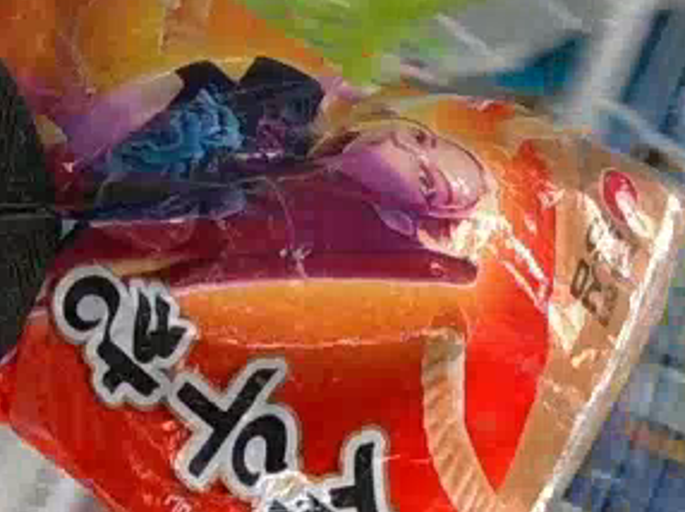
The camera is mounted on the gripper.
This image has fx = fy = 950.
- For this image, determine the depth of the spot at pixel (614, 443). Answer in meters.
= 0.446
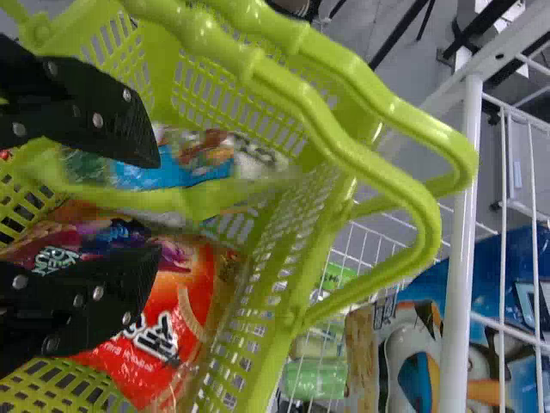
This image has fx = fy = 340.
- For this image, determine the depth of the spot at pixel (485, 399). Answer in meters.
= 0.271
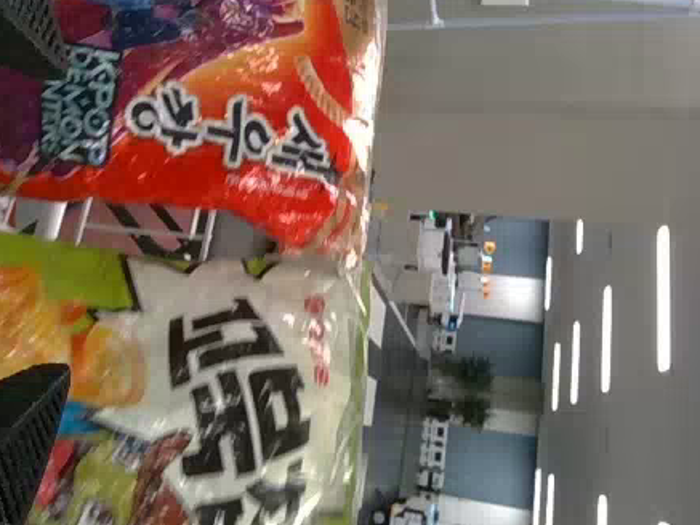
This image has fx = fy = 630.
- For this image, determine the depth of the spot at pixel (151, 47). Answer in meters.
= 0.261
